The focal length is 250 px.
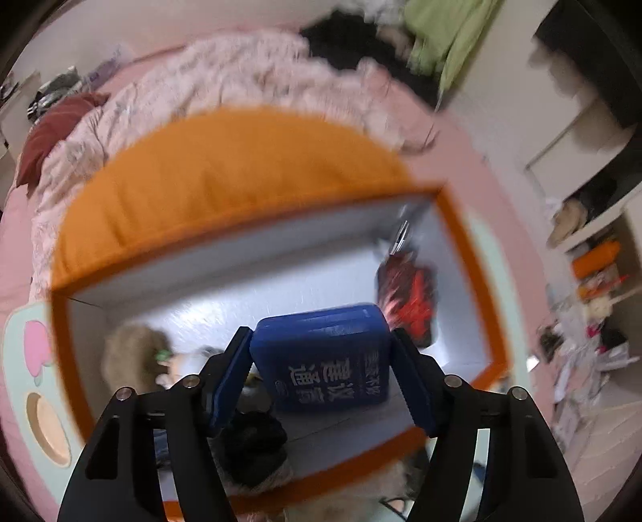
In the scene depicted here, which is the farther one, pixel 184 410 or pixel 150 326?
pixel 150 326

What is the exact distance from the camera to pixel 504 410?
5.9 centimetres

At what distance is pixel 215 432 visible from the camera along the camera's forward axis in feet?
0.22

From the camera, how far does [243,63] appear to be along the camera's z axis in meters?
0.45

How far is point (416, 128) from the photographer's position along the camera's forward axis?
0.54m

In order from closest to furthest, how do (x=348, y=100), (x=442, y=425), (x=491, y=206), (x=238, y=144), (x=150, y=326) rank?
(x=442, y=425), (x=150, y=326), (x=238, y=144), (x=348, y=100), (x=491, y=206)

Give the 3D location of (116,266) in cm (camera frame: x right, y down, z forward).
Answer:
(-10.1, -0.1, 9.2)

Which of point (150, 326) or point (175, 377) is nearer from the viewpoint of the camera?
point (175, 377)

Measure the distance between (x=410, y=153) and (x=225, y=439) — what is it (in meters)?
0.70

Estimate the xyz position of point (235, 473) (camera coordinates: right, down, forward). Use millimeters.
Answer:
(-40, 98, 83)

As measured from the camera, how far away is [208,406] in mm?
70

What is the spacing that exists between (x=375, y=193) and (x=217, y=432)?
12.9cm

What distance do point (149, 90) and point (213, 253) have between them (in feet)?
1.98

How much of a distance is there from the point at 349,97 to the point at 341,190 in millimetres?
477

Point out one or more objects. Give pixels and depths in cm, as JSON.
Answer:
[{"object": "orange box", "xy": [225, 181], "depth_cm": 15.0}, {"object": "blue box", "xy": [325, 353], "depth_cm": 10.6}, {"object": "fluffy beige ball", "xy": [132, 353], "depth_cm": 10.3}, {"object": "red-and-black packet", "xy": [407, 305], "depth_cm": 14.8}]

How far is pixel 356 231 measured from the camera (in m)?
0.16

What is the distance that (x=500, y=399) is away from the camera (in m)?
0.07

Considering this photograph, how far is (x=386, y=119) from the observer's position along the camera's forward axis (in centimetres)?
46.6
